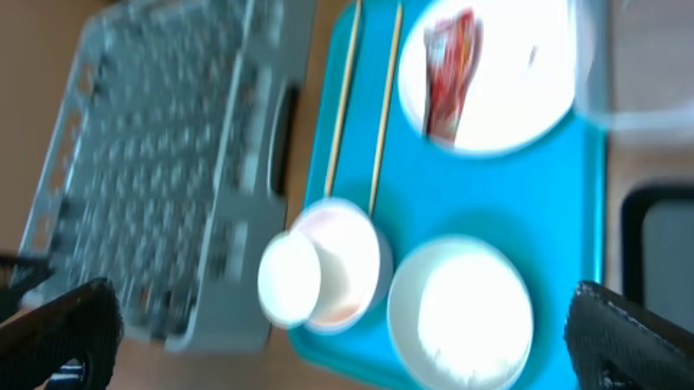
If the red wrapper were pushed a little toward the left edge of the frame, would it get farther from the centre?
No.
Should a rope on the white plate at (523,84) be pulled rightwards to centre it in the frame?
No.
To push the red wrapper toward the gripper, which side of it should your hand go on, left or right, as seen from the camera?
Right.
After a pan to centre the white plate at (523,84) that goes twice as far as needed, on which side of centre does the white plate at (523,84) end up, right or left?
Left.
